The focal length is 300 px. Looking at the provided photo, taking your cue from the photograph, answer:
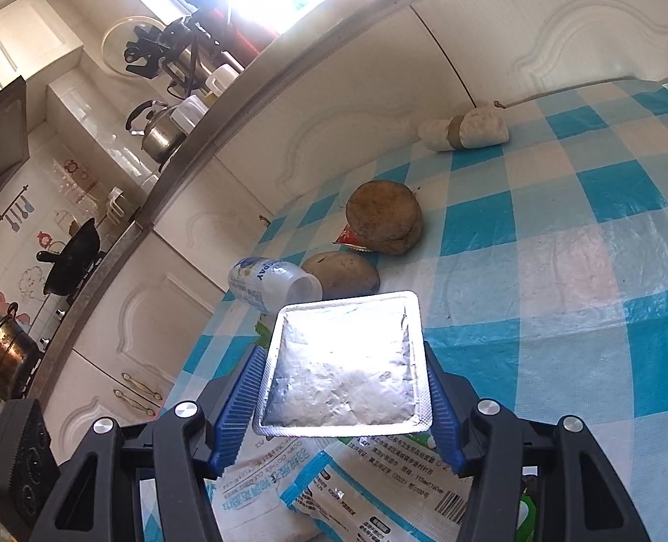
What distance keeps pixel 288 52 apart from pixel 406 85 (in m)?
0.149

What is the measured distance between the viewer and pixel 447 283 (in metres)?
0.180

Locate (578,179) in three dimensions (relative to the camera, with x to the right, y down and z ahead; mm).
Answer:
(169, -64, 154)

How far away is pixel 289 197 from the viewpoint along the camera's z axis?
0.520 metres

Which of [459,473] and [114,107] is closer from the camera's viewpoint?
[459,473]

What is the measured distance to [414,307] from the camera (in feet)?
0.385

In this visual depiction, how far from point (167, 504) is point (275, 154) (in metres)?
0.478

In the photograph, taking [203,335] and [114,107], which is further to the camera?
[114,107]

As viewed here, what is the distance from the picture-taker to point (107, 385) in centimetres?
58.1

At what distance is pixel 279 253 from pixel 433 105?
274 millimetres

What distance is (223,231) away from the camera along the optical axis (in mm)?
660

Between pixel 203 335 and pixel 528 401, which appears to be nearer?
pixel 528 401

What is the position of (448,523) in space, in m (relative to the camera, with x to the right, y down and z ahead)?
(0.042, 0.095, 0.078)

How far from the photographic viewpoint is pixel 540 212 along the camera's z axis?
0.163 metres

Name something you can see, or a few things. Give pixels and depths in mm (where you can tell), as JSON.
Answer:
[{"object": "bottle", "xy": [266, 283], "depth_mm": 201}, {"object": "white wipes pack", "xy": [261, 497], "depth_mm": 146}, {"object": "silvery foil blister sheet", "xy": [344, 370], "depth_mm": 106}, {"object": "taped white roll", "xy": [462, 129], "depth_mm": 254}, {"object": "tablecloth", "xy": [586, 242], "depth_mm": 126}, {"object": "smaller pack", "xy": [389, 512]}]

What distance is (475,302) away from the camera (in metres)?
0.157

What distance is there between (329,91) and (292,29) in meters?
0.101

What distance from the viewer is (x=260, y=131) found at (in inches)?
16.74
